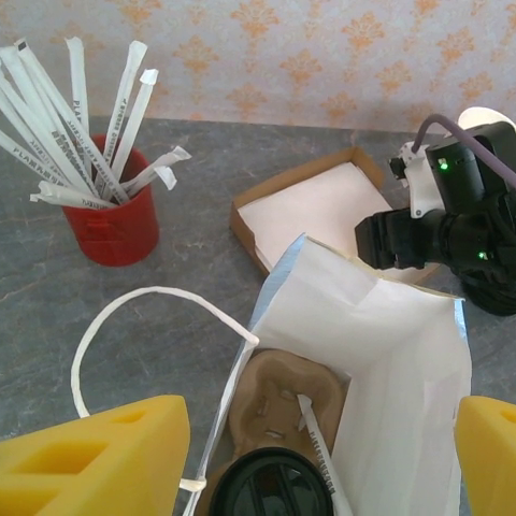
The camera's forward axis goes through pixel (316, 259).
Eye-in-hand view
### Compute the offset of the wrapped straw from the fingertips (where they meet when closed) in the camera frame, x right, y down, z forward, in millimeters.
(-4, 146, 339)

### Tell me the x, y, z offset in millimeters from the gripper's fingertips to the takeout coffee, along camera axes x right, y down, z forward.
(-36, 127, 199)

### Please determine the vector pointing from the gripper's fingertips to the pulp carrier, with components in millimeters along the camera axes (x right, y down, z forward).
(-41, 111, 368)

